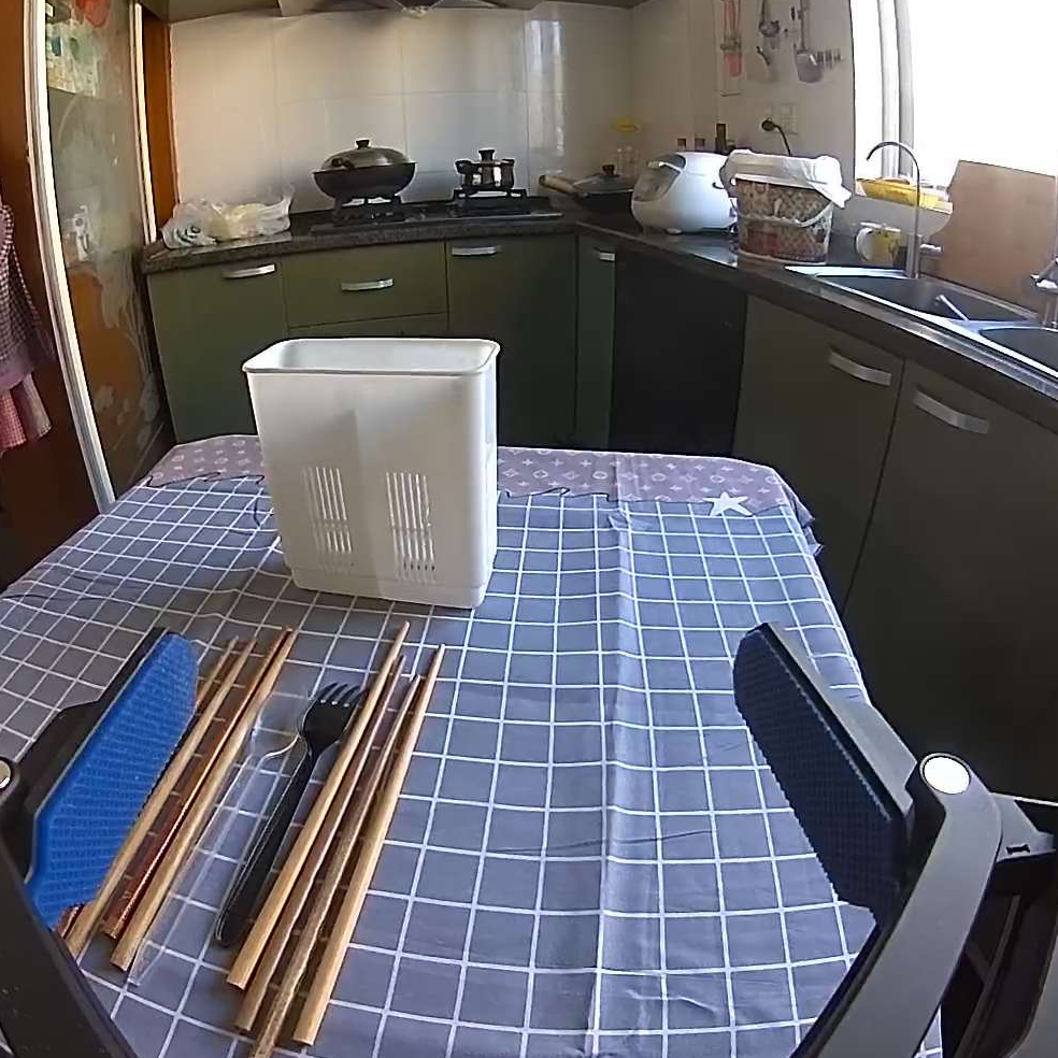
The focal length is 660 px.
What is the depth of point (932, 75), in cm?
112.5
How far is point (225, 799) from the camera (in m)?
0.276
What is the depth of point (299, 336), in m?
1.870
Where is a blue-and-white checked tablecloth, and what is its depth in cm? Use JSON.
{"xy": [625, 712], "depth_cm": 32.2}
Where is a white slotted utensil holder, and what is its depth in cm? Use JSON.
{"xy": [381, 469], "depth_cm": 37.5}
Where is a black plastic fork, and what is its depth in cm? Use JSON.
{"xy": [291, 792], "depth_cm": 28.1}
